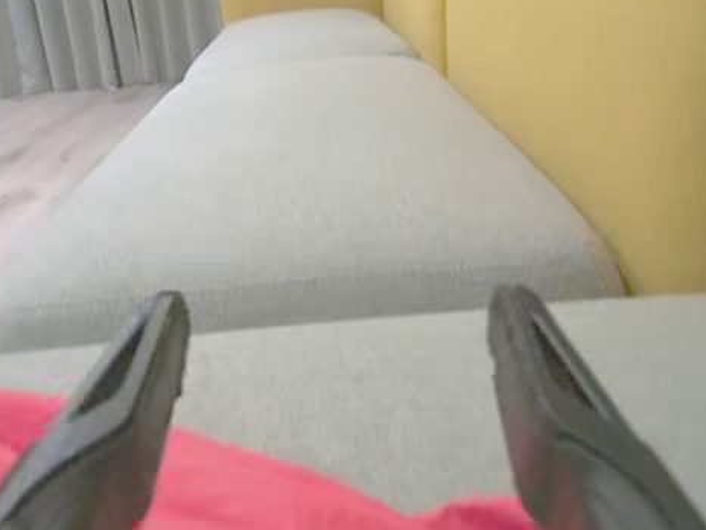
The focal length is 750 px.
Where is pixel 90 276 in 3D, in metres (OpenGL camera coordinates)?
(-0.222, -0.010, -0.626)

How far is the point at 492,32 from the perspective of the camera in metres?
1.147

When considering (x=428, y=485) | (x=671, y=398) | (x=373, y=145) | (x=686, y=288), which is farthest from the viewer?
(x=373, y=145)

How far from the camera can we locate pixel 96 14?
11.361ft

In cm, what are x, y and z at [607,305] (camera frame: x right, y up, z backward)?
(16.2, -2.6, -48.2)

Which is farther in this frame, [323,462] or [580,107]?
[580,107]

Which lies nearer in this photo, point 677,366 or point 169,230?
point 677,366

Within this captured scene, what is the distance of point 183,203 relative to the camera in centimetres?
71.6

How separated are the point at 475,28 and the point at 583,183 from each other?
0.613m

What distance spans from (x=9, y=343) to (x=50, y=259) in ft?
0.273

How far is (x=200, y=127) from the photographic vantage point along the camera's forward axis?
0.992 meters

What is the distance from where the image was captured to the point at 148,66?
3.559m

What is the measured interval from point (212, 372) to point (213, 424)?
5.5cm

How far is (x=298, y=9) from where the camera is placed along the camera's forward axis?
2714mm

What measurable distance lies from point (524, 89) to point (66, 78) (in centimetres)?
311.4

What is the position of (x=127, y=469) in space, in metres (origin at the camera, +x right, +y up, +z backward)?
(-0.025, -0.022, -0.081)

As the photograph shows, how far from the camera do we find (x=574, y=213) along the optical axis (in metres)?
0.703

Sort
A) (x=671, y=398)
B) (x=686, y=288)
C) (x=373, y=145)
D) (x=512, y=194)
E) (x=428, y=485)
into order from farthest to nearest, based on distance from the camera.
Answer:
(x=373, y=145)
(x=512, y=194)
(x=686, y=288)
(x=671, y=398)
(x=428, y=485)

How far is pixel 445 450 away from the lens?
1.061 ft

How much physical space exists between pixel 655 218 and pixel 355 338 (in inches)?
12.60

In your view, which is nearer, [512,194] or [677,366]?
[677,366]

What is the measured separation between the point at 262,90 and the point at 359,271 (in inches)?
25.81

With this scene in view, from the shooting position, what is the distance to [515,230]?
0.654 m
